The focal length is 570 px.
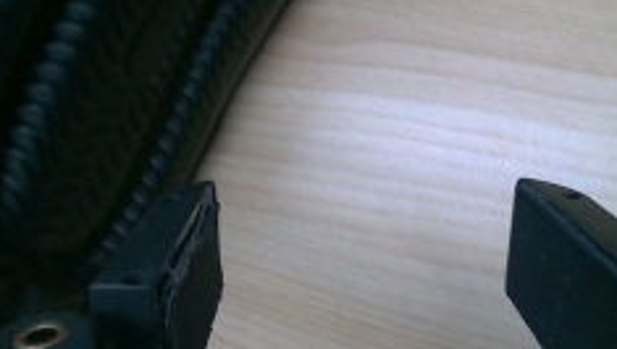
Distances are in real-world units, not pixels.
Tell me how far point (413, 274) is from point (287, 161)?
55 mm

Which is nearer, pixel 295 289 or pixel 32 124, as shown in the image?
pixel 32 124

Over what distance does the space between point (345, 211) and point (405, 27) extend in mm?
73

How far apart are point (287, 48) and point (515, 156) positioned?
0.290 ft

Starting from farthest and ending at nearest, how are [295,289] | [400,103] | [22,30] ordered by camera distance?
1. [400,103]
2. [295,289]
3. [22,30]

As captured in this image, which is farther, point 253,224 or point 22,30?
point 253,224

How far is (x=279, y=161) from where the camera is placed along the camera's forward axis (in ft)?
0.624

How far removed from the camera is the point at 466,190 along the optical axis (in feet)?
0.582

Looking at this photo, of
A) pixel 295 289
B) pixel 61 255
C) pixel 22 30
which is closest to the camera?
pixel 22 30

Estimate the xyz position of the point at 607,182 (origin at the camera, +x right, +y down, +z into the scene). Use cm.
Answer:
(9.2, 0.2, 17.2)

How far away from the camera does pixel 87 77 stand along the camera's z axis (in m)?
0.137

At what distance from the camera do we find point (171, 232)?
3.29 inches

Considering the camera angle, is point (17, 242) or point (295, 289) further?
point (295, 289)

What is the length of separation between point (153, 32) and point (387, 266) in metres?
0.094

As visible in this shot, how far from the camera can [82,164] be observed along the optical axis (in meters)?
0.142

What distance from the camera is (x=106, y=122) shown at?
14.5 centimetres

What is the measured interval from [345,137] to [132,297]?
0.130 metres

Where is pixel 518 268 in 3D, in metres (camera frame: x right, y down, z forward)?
(0.037, 0.017, 0.100)

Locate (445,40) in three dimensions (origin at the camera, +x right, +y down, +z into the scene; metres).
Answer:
(0.048, -0.047, 0.201)

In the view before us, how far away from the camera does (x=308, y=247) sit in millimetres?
177

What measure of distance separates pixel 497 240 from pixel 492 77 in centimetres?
5.7

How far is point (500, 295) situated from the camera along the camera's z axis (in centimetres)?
16.4

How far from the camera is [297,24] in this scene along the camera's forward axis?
0.694 ft
